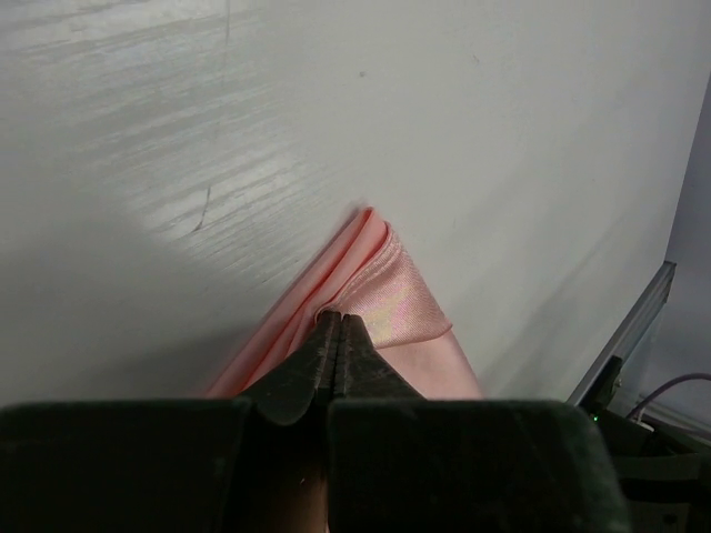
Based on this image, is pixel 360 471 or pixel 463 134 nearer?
pixel 360 471

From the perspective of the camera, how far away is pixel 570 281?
1.094 ft

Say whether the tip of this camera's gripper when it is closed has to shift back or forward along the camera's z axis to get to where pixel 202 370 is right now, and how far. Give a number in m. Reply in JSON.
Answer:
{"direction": "back", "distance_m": 0.024}

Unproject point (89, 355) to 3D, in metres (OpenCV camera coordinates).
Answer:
(-0.064, 0.020, 0.102)

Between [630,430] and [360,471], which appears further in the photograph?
[630,430]

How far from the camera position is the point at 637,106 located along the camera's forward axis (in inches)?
12.56

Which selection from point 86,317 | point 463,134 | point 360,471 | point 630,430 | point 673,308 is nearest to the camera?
point 360,471

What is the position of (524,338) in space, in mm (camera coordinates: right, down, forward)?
(115, 45, 301)

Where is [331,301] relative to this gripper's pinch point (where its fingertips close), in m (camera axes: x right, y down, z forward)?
(-0.003, -0.006, 0.001)

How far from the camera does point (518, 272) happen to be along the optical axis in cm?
25.9

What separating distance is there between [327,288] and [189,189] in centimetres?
5.8

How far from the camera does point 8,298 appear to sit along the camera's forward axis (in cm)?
8.7

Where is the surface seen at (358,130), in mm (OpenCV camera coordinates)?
(0, -45, 139)

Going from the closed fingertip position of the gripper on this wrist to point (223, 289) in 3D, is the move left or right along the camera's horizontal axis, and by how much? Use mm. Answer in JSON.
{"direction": "left", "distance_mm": 32}

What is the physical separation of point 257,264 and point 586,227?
10.98 inches

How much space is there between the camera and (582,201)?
30.0cm

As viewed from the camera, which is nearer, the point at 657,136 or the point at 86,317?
the point at 86,317

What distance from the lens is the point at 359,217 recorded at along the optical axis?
5.94 inches

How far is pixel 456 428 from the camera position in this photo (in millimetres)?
33

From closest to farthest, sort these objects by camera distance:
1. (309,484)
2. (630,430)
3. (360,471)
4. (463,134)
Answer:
(360,471) < (309,484) < (463,134) < (630,430)

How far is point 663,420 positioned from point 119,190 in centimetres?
90.7

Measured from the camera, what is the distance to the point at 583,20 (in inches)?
8.74

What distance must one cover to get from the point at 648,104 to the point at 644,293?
0.314 metres

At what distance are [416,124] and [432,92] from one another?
0.045 ft

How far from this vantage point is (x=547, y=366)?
36.0 centimetres

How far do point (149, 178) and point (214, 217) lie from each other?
0.019m

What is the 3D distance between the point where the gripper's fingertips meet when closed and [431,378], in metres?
0.082
